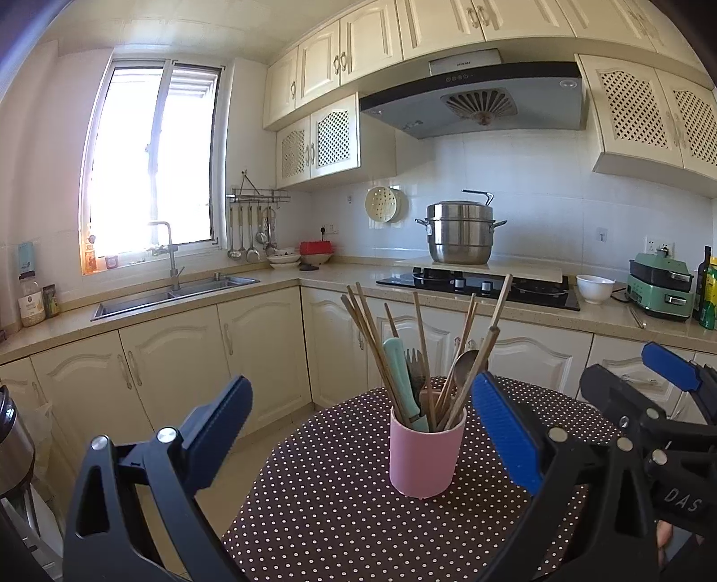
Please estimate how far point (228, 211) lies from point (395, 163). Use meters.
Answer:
1.043 meters
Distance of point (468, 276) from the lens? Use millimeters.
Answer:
1055 millimeters
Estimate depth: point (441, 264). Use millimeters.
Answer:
1020 millimeters
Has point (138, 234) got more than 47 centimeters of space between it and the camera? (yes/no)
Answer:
Yes
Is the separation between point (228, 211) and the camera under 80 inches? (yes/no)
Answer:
Yes
